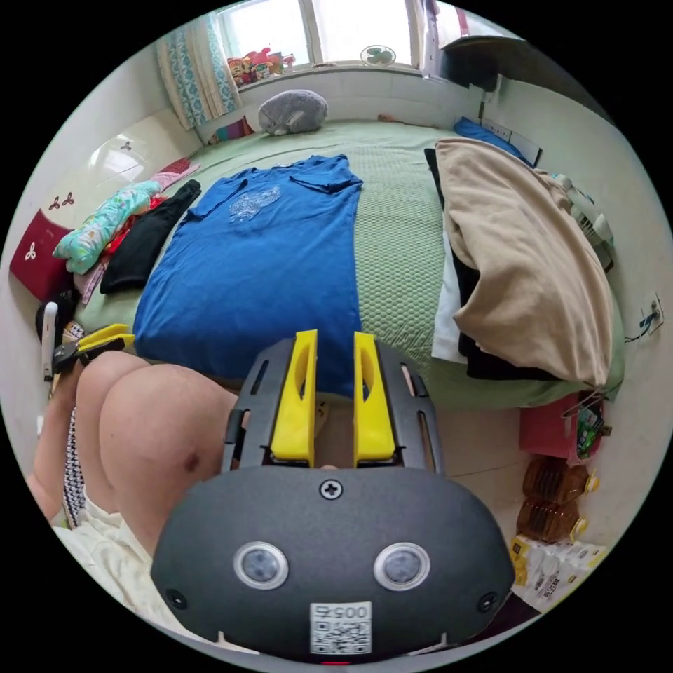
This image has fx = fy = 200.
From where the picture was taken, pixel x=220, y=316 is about 25.4 centimetres away.
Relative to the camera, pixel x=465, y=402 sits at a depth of 22.8 centimetres.
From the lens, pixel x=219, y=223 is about 34.4 centimetres away.
